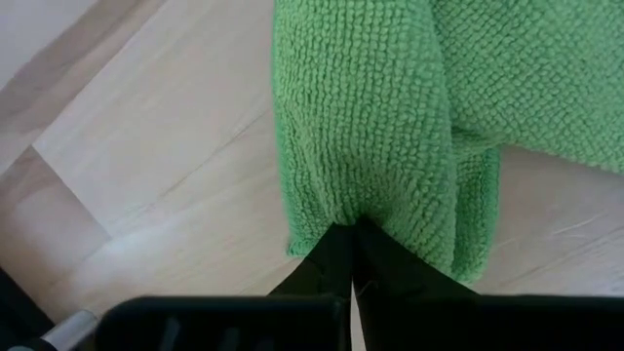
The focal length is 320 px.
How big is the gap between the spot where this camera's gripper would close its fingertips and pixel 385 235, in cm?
2.4

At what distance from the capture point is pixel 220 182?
0.345 feet

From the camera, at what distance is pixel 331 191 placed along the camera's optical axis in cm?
9.4

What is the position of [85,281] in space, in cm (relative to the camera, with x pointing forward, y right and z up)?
(12.3, -9.0, -4.0)

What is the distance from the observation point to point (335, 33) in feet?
0.275

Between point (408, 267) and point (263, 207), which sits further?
point (263, 207)

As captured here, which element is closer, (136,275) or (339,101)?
(339,101)

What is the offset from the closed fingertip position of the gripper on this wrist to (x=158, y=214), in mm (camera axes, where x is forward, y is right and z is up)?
(2, -65, 7)

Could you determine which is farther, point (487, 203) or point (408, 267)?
point (487, 203)

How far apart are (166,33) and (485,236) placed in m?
0.116

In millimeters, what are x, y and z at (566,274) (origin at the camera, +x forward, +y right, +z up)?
(98, 79, -30)

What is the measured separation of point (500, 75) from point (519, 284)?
0.217 ft

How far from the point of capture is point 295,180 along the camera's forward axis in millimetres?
98

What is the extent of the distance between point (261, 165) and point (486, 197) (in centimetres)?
7.1

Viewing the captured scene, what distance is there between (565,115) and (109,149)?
0.140 metres

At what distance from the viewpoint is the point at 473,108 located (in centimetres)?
8.8

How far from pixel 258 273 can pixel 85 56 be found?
0.092 m

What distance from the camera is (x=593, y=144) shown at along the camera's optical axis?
8.6cm

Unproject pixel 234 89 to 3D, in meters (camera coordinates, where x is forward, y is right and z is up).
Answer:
(0.097, -0.025, 0.028)

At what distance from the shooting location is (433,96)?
0.274ft

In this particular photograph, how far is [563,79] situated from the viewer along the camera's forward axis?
0.082 metres

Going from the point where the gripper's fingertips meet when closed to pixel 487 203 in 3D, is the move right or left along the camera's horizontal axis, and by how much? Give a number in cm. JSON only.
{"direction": "right", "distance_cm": 4.3}

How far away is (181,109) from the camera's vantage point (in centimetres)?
10.0

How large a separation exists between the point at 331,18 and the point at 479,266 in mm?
87
